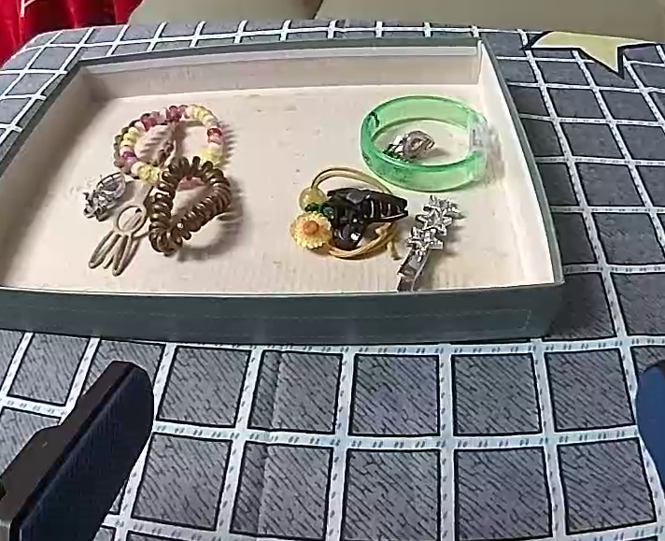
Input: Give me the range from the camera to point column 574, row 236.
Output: About 27.0 centimeters from the camera.
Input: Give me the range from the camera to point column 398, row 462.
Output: About 20.5 centimeters from the camera.
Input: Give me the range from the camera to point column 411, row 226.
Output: About 28.1 centimeters from the camera.
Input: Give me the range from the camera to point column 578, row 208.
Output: About 28.4 centimeters from the camera.
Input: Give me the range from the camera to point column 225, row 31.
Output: About 45.8 centimeters from the camera.
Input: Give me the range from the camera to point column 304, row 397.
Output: About 22.6 centimeters from the camera.
